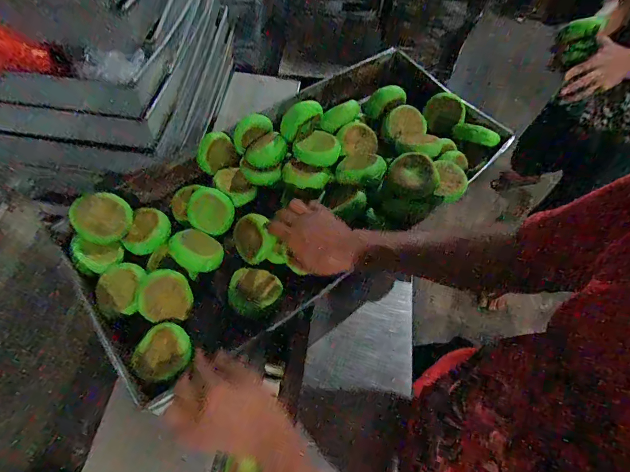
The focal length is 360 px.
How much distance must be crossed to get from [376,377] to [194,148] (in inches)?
20.71

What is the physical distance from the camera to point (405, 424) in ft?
1.743

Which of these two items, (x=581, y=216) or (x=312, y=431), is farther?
(x=312, y=431)

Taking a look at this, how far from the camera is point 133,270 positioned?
0.587m

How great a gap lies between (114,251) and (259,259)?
244mm

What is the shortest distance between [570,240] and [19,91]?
842mm

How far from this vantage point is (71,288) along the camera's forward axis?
577 mm

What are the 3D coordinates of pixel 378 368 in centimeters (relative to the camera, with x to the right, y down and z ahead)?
(10.0, 20.9, 56.9)

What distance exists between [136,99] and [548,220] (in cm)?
67.6

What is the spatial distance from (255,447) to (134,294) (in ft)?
0.969

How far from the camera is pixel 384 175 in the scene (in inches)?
24.92

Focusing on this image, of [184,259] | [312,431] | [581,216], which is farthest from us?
[184,259]

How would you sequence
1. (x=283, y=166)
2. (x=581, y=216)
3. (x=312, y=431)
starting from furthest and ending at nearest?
(x=283, y=166)
(x=312, y=431)
(x=581, y=216)

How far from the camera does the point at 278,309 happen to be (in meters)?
0.578

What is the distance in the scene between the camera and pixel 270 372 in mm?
554

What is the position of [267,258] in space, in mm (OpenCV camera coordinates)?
(-82, 39, 614)

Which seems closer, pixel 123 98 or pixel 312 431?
pixel 312 431

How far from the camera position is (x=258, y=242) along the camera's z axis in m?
0.606

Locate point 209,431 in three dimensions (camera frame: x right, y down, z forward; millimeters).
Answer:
(-149, 276, 509)

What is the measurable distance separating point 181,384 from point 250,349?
10.7 centimetres

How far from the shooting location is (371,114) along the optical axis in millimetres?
732

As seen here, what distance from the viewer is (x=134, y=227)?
62.3 cm

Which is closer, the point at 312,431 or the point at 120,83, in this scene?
the point at 312,431
